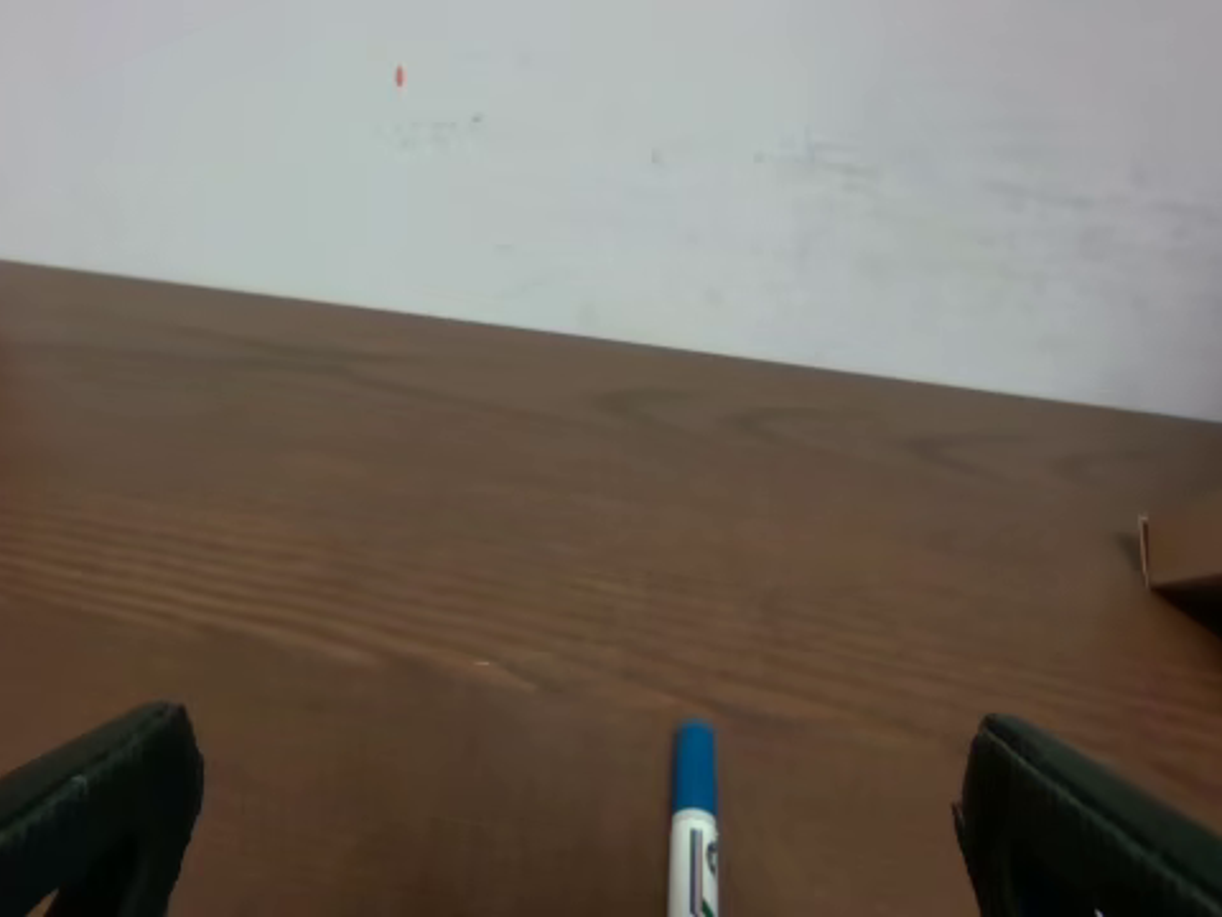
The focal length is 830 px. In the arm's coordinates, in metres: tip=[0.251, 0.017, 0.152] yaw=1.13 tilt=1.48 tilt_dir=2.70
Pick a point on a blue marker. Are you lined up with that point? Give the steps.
Blue marker: pixel (698, 836)
Going straight down, the gripper lands: below the picture
Gap right in the picture ≈ 0.053 m
Gap up in the picture ≈ 0.095 m
Picture right, in the arm's axes = (cos(yaw), sin(yaw)) = (cos(1.13), sin(1.13)) = (0.427, 0.904)
Picture up, in the arm's axes = (-sin(yaw), cos(yaw)) = (-0.904, 0.427)
Move = gap right * picture right + gap up * picture up = 0.053 * (0.427, 0.904) + 0.095 * (-0.904, 0.427) = (-0.063, 0.088) m
Goal = tip + move = (0.251, 0.017) + (-0.063, 0.088) = (0.188, 0.105) m
Length of the move = sqrt((-0.063)^2 + 0.088^2) = 0.108 m
Lined up (within 0.02 m)? 0.108 >= 0.02, so no
